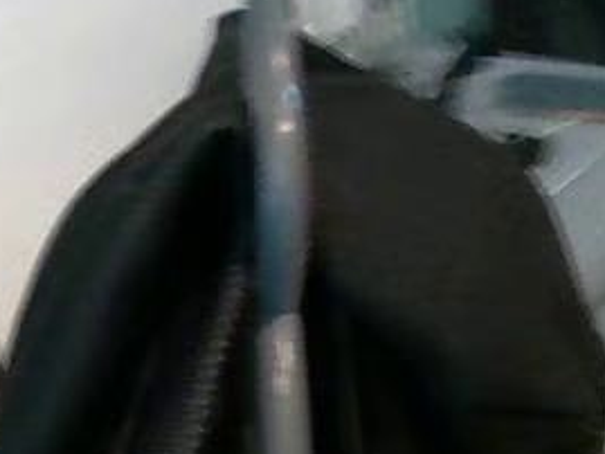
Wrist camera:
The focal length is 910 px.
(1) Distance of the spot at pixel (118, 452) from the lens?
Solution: 74mm
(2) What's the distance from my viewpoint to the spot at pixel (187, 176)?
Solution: 87mm
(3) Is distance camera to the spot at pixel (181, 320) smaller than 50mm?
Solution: No
